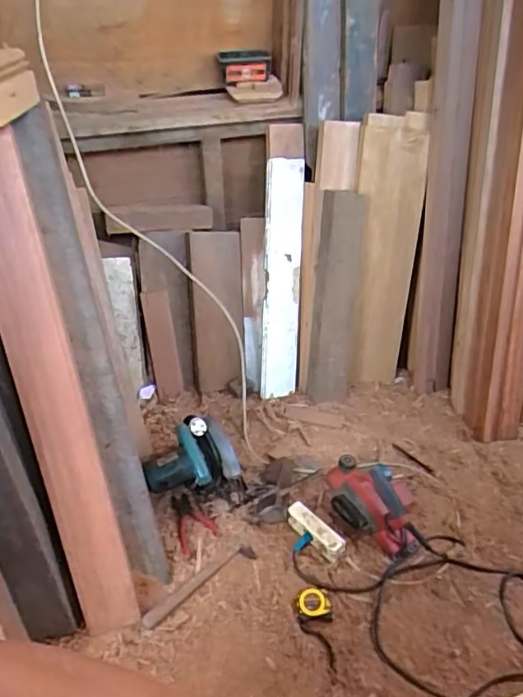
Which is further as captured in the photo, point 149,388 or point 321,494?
point 149,388

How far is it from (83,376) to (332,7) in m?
1.26

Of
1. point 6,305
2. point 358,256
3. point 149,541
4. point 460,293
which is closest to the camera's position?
point 6,305

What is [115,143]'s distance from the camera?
137.7 cm

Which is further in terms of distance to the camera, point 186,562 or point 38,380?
point 186,562

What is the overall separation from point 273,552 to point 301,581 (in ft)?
0.33

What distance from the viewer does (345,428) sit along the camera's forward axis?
1.57m

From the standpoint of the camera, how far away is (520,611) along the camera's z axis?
1203mm

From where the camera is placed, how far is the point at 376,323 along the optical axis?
168.3 centimetres

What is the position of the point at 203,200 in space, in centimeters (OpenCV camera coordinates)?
(-16.5, -42.1, 156.7)

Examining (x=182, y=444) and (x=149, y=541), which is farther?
(x=182, y=444)

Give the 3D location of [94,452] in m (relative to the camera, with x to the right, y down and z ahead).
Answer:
(-0.321, 0.200, 1.059)

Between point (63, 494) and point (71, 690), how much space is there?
80.4 cm

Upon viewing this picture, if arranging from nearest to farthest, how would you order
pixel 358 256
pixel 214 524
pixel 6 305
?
pixel 6 305 → pixel 214 524 → pixel 358 256

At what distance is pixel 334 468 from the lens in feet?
4.55

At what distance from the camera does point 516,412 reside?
150.4cm

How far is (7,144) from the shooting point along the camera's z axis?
878 millimetres

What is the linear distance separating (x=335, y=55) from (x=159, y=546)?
1.39 m

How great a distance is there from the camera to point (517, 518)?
53.33 inches

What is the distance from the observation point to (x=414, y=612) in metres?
1.18

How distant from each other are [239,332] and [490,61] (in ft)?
3.48

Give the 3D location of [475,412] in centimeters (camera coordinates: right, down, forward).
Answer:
(60.2, 17.9, 154.6)

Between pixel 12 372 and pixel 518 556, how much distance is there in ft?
3.85
